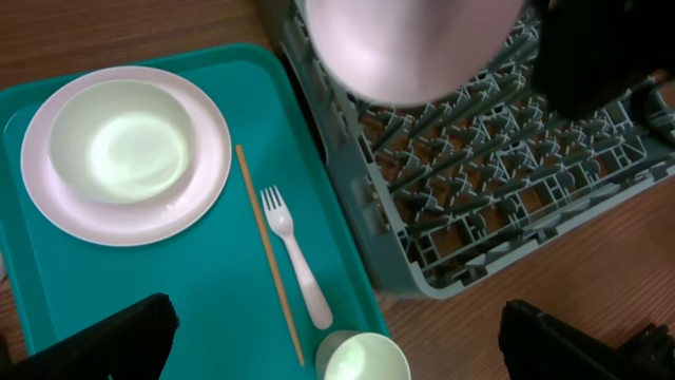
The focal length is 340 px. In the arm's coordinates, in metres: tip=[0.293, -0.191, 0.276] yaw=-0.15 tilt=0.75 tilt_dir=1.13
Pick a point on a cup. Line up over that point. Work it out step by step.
Cup: at (357, 355)
Going straight down, the gripper lands at: (268, 288)
Offset right in the image: about 0.073 m
Offset up in the image: about -0.054 m
Image right, in the arm's axes = (cos(yaw), sin(yaw)) = (cos(-0.15), sin(-0.15)) = (0.989, -0.149)
Image up, in the arm's axes = (-sin(yaw), cos(yaw)) = (0.149, 0.989)
Move = offset right * image right + offset up * image up = 0.073 * (0.989, -0.149) + (-0.054) * (0.149, 0.989) = (0.064, -0.064) m
New position = tip + move = (0.293, -0.191) + (0.064, -0.064) = (0.357, -0.255) m
Length of the move = sqrt(0.064^2 + (-0.064)^2) = 0.091 m
Lined up to begin with (within 0.02 m)? 0.091 >= 0.02, so no
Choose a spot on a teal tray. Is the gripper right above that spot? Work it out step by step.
Teal tray: at (78, 279)
Going straight down, the gripper lands at: (268, 288)
Offset right in the image: about -0.176 m
Offset up in the image: about 0.006 m
Image right, in the arm's axes = (cos(yaw), sin(yaw)) = (cos(-0.15), sin(-0.15)) = (0.989, -0.149)
Image up, in the arm's axes = (-sin(yaw), cos(yaw)) = (0.149, 0.989)
Move = offset right * image right + offset up * image up = -0.176 * (0.989, -0.149) + 0.006 * (0.149, 0.989) = (-0.173, 0.032) m
New position = tip + move = (0.293, -0.191) + (-0.173, 0.032) = (0.120, -0.159) m
Length of the move = sqrt((-0.173)^2 + 0.032^2) = 0.176 m
Lined up (within 0.02 m)? 0.176 >= 0.02, so no
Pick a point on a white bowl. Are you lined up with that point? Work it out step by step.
White bowl: at (122, 133)
Going straight down, the gripper lands at: (268, 288)
Offset right in the image: about -0.158 m
Offset up in the image: about 0.152 m
Image right, in the arm's axes = (cos(yaw), sin(yaw)) = (cos(-0.15), sin(-0.15)) = (0.989, -0.149)
Image up, in the arm's axes = (-sin(yaw), cos(yaw)) = (0.149, 0.989)
Move = offset right * image right + offset up * image up = -0.158 * (0.989, -0.149) + 0.152 * (0.149, 0.989) = (-0.134, 0.174) m
New position = tip + move = (0.293, -0.191) + (-0.134, 0.174) = (0.159, -0.017) m
Length of the move = sqrt((-0.134)^2 + 0.174^2) = 0.220 m
Lined up (within 0.02 m)? 0.220 >= 0.02, so no
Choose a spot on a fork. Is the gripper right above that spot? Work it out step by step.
Fork: at (277, 212)
Going straight down, the gripper lands at: (268, 288)
Offset right in the image: about 0.005 m
Offset up in the image: about 0.079 m
Image right, in the arm's axes = (cos(yaw), sin(yaw)) = (cos(-0.15), sin(-0.15)) = (0.989, -0.149)
Image up, in the arm's axes = (-sin(yaw), cos(yaw)) = (0.149, 0.989)
Move = offset right * image right + offset up * image up = 0.005 * (0.989, -0.149) + 0.079 * (0.149, 0.989) = (0.017, 0.077) m
New position = tip + move = (0.293, -0.191) + (0.017, 0.077) = (0.310, -0.114) m
Length of the move = sqrt(0.017^2 + 0.077^2) = 0.079 m
Lined up (within 0.02 m)? 0.079 >= 0.02, so no
